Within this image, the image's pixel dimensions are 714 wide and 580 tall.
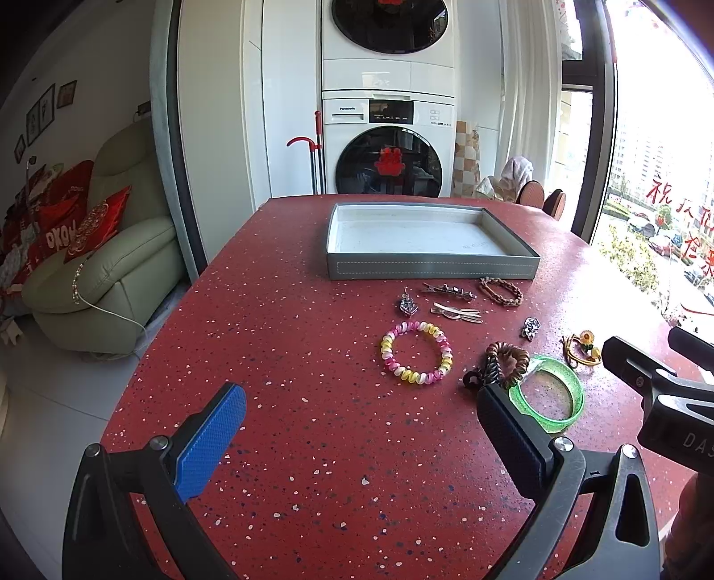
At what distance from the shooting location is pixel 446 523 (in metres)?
0.12

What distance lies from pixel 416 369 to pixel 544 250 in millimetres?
385

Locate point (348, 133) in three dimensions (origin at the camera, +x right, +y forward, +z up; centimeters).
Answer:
(-4.8, 102.1, 74.2)

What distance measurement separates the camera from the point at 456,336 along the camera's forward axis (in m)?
0.25

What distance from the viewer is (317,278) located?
33.8 centimetres

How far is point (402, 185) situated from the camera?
117.9 cm

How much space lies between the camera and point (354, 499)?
13.9 cm

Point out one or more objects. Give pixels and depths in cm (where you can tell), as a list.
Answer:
- red speckled table (312, 312): 28.5 cm
- green sofa (107, 275)
- green bangle (552, 399)
- empty grey tray (432, 270): 32.6 cm
- pink-and-yellow spiral bracelet (416, 354)

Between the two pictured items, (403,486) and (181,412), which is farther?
(181,412)

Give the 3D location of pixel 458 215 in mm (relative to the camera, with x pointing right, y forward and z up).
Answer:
(189, 486, 173)

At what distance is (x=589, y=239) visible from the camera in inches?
33.84

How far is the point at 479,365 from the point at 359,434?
12.2 cm

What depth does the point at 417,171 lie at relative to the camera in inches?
44.94

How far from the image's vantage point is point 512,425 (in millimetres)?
76

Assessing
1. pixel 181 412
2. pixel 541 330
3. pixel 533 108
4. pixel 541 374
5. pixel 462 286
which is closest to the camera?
pixel 181 412

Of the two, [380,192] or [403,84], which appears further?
[380,192]

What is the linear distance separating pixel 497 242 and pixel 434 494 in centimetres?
40.7

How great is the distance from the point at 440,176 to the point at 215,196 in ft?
3.23
